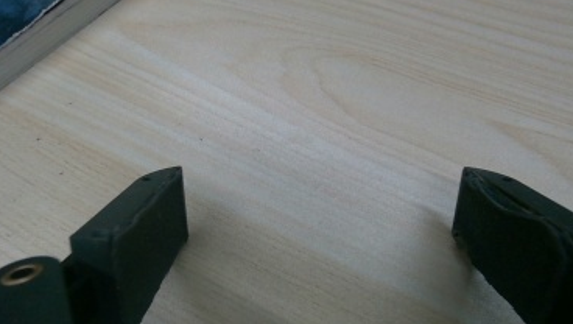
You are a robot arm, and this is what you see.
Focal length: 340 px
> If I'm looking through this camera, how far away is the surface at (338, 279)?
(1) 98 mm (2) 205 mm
1
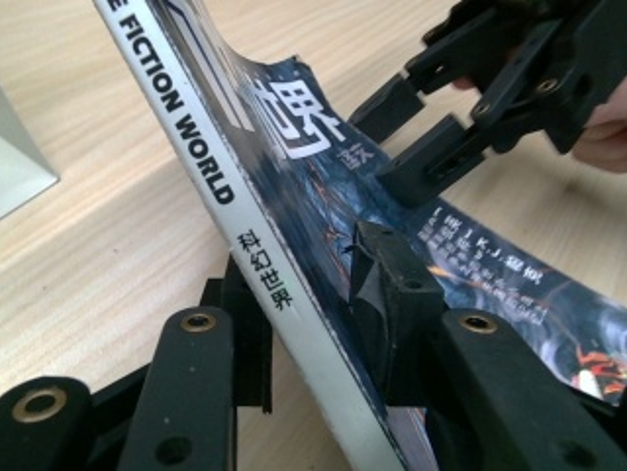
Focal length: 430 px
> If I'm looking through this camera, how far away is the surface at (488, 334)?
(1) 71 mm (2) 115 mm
1
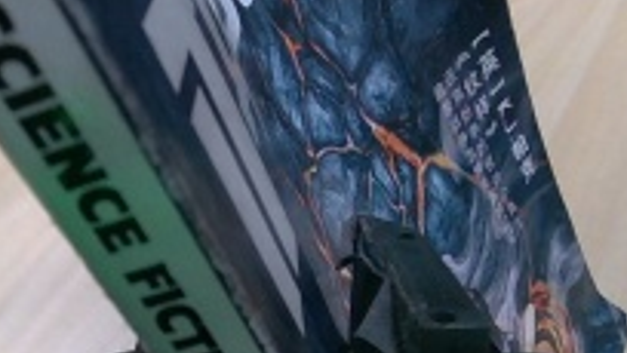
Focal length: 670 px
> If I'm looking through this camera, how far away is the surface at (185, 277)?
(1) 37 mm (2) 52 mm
2
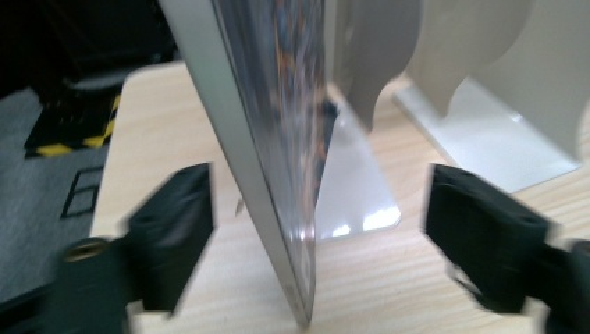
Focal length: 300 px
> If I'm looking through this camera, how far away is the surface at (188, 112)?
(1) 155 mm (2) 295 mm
2
